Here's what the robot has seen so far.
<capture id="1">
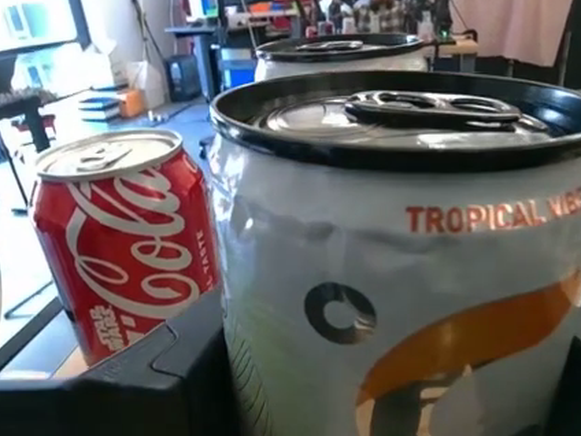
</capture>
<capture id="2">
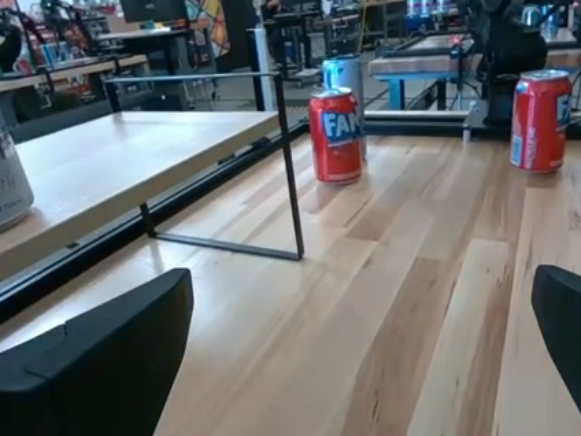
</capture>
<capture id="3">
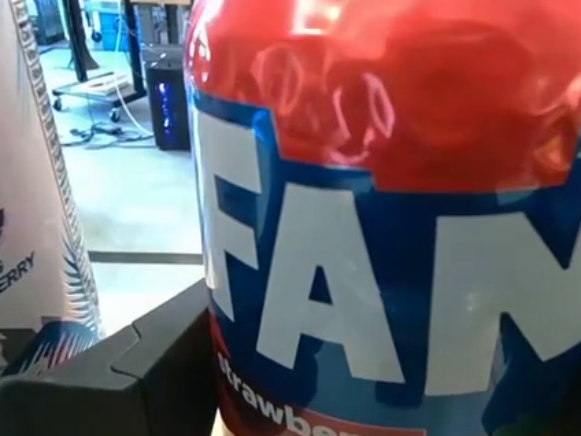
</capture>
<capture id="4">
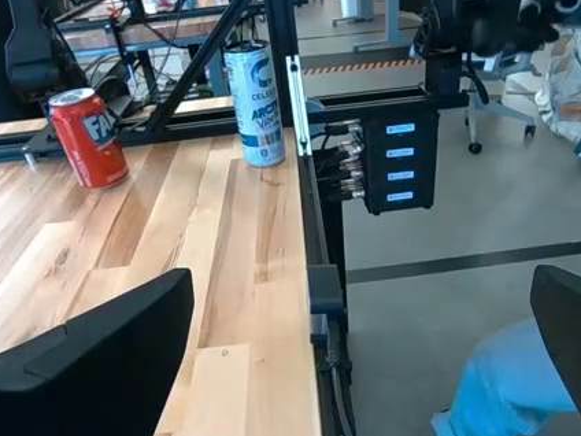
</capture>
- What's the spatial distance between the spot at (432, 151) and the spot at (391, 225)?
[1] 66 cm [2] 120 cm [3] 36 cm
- [2] 120 cm
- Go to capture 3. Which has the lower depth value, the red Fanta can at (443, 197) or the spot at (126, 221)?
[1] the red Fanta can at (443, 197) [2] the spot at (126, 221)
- [1] the red Fanta can at (443, 197)
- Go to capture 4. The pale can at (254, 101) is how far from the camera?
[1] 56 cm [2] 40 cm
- [1] 56 cm
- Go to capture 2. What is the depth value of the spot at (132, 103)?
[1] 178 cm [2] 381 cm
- [2] 381 cm
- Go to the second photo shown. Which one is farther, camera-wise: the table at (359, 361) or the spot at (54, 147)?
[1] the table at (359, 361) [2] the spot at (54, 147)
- [2] the spot at (54, 147)
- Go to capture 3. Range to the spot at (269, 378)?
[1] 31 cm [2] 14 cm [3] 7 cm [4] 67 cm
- [3] 7 cm
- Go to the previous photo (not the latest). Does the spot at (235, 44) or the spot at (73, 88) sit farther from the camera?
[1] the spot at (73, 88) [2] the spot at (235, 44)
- [1] the spot at (73, 88)
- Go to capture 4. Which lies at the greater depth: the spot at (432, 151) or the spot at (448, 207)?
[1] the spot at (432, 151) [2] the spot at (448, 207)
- [2] the spot at (448, 207)
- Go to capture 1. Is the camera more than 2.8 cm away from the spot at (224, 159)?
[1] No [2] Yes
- [2] Yes
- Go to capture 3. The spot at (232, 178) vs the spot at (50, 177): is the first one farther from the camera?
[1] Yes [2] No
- [2] No
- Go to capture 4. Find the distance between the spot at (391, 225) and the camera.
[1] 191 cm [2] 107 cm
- [1] 191 cm
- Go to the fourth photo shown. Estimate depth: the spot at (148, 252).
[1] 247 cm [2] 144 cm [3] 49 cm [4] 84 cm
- [3] 49 cm
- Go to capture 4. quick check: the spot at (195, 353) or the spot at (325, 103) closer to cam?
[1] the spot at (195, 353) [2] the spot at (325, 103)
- [1] the spot at (195, 353)
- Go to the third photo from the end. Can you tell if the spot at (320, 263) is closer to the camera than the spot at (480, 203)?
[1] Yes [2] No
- [1] Yes
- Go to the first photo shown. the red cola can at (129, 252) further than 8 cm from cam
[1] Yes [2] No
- [1] Yes
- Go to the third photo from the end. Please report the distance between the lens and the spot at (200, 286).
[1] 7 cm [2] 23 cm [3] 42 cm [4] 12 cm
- [3] 42 cm
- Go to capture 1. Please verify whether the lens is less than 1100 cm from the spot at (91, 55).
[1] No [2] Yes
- [2] Yes
